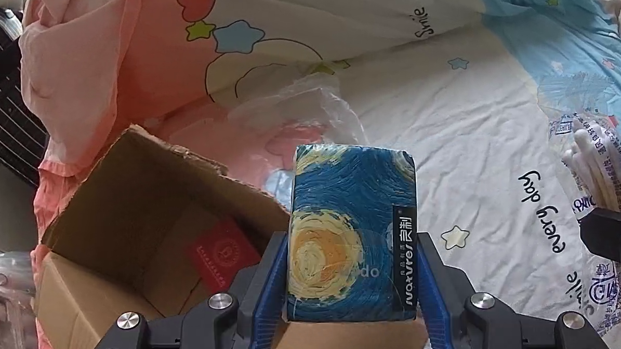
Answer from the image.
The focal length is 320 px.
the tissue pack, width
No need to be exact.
4 centimetres, roughly.

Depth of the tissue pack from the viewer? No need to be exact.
Maybe 10 centimetres.

